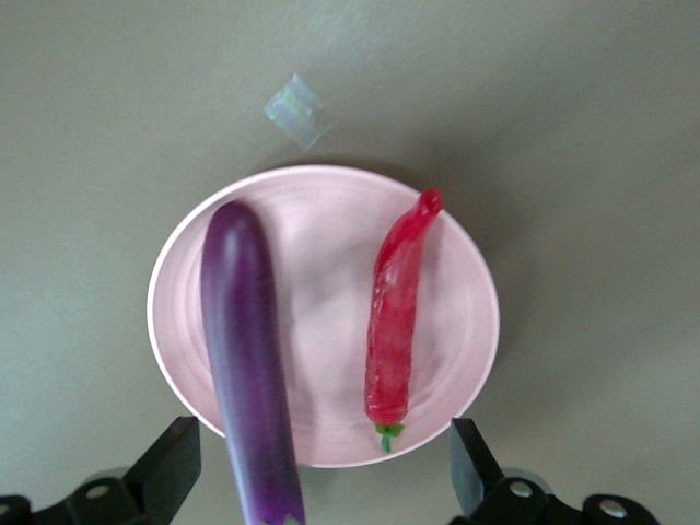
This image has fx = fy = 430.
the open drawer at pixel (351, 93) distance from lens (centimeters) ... Open drawer not visible.
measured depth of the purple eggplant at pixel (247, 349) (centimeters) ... 21.6
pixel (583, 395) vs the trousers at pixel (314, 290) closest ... Not in view.
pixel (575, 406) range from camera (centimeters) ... 28.5
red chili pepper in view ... Yes.
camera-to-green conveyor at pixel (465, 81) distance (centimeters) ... Not in the image.
